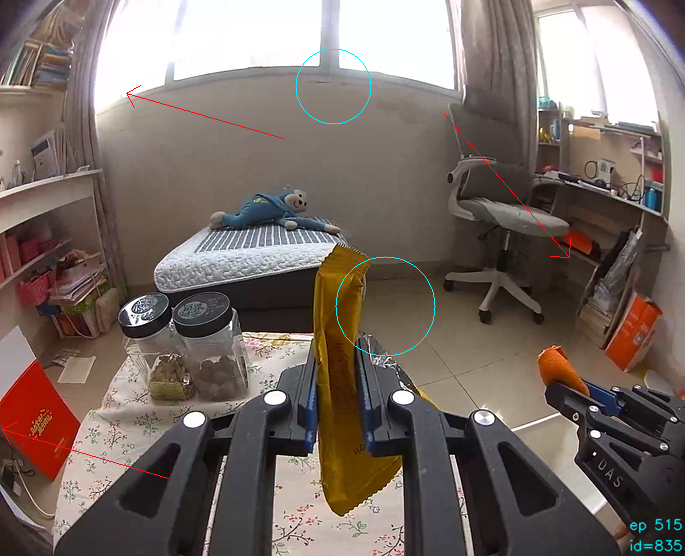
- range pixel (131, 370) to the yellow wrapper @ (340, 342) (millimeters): 524
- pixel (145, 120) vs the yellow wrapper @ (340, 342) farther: pixel (145, 120)
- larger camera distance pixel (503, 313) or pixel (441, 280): pixel (441, 280)
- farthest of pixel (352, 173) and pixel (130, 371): pixel (352, 173)
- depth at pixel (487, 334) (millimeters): 942
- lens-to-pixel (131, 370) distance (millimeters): 390
